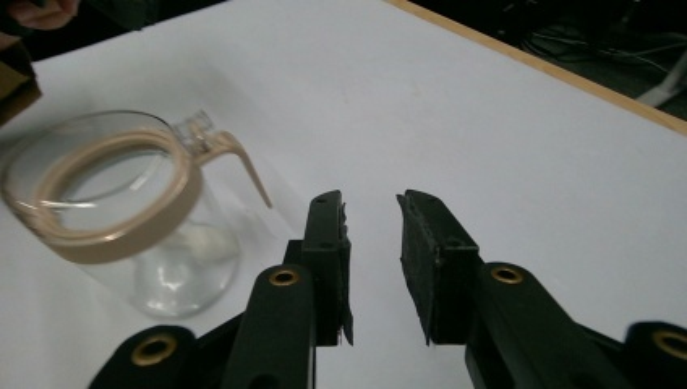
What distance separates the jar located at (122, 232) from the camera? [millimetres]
155 millimetres

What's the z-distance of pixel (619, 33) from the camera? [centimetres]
151.6 centimetres

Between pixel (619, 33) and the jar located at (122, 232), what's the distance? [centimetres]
201.9 centimetres

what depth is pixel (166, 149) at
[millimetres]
191 millimetres

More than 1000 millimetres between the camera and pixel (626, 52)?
yep

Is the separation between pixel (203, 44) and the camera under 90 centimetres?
yep

